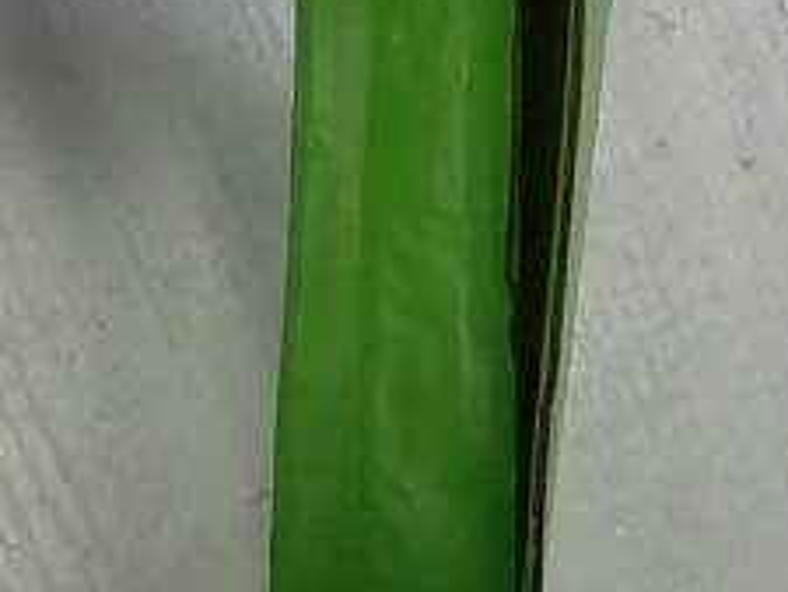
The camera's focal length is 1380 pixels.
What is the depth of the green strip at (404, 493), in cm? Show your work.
Physical span ≈ 1.9 cm
Edge pixels: (279, 489), (517, 498)
Span in the image = √((517 − 279)² + (498 − 489)²) = 238 px
Distance = focal length × physical span / span in the image = 1380 × 1.9 / 238 = 11.0 cm
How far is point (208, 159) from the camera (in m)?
0.200
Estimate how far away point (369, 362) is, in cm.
11.3
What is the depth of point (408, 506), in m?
0.112
